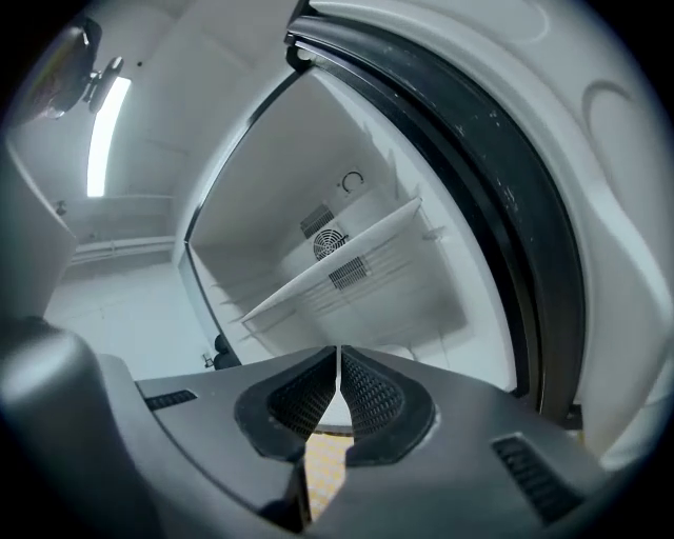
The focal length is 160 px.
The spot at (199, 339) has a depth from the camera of 179.6 cm.
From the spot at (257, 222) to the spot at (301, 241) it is 11.6 cm.
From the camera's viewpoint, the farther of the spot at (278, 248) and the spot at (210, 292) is the spot at (278, 248).
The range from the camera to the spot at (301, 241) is 39.3 cm.
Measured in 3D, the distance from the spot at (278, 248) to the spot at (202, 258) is 19.4 cm.
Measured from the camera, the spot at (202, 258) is 27.2 cm away.
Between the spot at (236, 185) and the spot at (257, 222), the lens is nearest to the spot at (236, 185).
